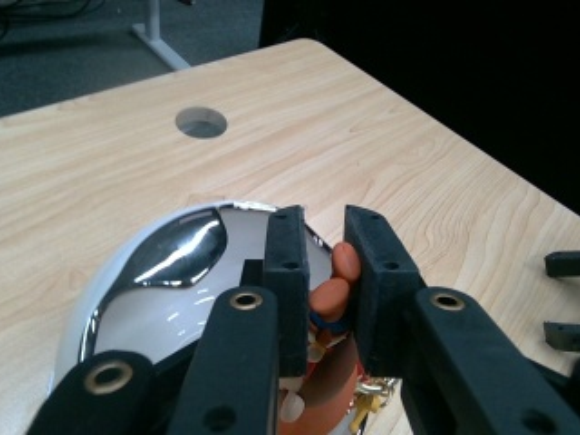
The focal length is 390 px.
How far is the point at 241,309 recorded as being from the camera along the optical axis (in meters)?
0.067

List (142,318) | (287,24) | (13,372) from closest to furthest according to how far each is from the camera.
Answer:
(142,318), (13,372), (287,24)

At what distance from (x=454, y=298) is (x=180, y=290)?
0.316 ft

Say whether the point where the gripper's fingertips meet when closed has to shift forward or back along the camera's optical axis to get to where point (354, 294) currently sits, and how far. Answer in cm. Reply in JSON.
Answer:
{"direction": "back", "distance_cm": 2.2}

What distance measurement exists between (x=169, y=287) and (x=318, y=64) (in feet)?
1.420

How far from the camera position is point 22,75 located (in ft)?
4.467

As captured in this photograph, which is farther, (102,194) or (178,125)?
(178,125)

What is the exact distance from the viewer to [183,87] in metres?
0.406

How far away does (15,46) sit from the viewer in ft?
4.775

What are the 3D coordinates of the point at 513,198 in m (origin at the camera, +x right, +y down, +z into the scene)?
(0.233, -0.020, 0.411)

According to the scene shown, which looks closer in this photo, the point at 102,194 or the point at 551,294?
the point at 102,194

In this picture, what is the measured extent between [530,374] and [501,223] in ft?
1.217

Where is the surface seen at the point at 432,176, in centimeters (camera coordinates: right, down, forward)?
(14.5, -4.2, 40.3)

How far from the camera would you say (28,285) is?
9.51 inches

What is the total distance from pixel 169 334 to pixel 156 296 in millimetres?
14

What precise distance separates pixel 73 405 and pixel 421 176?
0.390 metres

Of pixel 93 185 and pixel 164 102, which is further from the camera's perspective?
pixel 164 102

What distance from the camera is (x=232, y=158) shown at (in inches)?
13.97

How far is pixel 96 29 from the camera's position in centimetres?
164.8

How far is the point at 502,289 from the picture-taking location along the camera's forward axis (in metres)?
0.328

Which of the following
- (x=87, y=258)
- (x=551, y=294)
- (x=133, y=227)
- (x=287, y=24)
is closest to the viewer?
(x=87, y=258)

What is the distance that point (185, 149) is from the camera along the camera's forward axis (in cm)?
34.9

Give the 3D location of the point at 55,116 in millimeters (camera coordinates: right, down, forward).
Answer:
(-205, -88, 338)

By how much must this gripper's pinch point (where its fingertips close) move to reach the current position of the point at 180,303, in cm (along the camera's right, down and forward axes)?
(-4.6, 2.2, 2.3)

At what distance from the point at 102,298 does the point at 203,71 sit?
0.360 meters

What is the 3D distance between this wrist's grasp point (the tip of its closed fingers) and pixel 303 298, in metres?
0.037

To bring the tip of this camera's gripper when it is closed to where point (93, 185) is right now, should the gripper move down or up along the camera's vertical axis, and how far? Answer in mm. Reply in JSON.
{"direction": "up", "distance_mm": 32}
